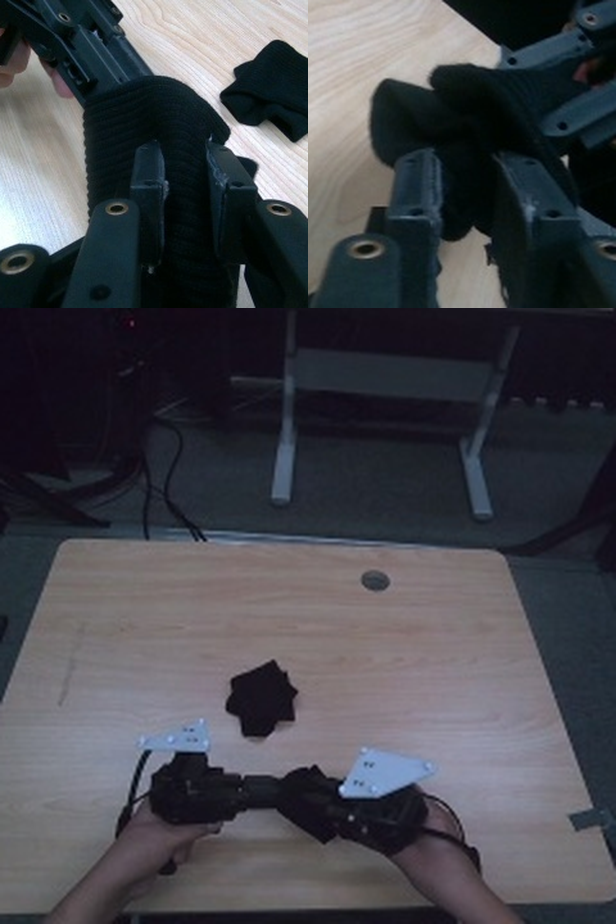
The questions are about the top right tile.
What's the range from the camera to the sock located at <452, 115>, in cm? Roughly 12 centimetres from the viewpoint.
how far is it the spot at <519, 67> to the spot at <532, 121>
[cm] 3 centimetres or so.
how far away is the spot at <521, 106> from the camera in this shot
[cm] Around 11 centimetres.
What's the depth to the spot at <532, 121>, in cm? The spot at <532, 121> sits about 11 centimetres away.
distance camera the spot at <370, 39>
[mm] It's 323 millimetres away.
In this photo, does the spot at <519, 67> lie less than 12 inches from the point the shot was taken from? yep
